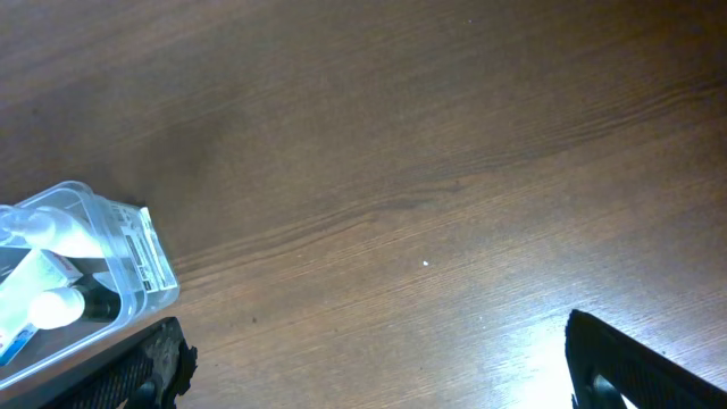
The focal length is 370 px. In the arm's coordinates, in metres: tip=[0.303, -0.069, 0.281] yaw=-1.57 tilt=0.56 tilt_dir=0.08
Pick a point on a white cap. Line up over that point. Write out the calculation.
White cap: pixel (57, 307)
Going straight down, the gripper lands at: (374, 272)
Gap right in the image ≈ -0.244 m
Gap up in the image ≈ -0.024 m
Image right, in the arm's axes = (cos(yaw), sin(yaw)) = (cos(-1.57), sin(-1.57)) = (0.001, -1.000)
Image up, in the arm's axes = (-sin(yaw), cos(yaw)) = (1.000, 0.001)
Move = gap right · image right + gap up · image up = -0.244 · (0.001, -1.000) + (-0.024) · (1.000, 0.001) = (-0.024, 0.244) m
New position = tip + move = (0.303, -0.069) + (-0.024, 0.244) = (0.279, 0.175) m
Length of the move = √((-0.024)² + 0.244²) = 0.245 m
Lined up before the move (within 0.02 m)? 0.245 ≥ 0.02, so no
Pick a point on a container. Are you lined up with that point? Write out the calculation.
Container: pixel (134, 263)
Going straight down, the gripper lands at: (374, 272)
Gap right in the image ≈ -0.218 m
Gap up in the image ≈ 0.008 m
Image right, in the arm's axes = (cos(yaw), sin(yaw)) = (cos(-1.57), sin(-1.57)) = (0.001, -1.000)
Image up, in the arm's axes = (-sin(yaw), cos(yaw)) = (1.000, 0.001)
Move = gap right · image right + gap up · image up = -0.218 · (0.001, -1.000) + 0.008 · (1.000, 0.001) = (0.008, 0.218) m
New position = tip + move = (0.303, -0.069) + (0.008, 0.218) = (0.311, 0.149) m
Length of the move = √(0.008² + 0.218²) = 0.218 m
Lined up (within 0.02 m)? 0.218 ≥ 0.02, so no
